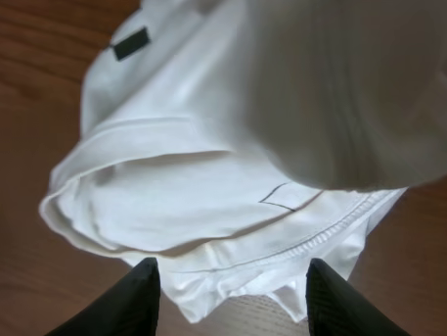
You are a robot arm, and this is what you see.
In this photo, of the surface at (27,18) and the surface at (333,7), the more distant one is the surface at (27,18).
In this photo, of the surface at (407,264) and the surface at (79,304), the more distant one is the surface at (79,304).
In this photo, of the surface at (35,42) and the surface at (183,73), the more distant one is the surface at (35,42).
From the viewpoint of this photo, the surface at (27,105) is 24 centimetres away.
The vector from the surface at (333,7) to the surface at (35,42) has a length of 19 centimetres.
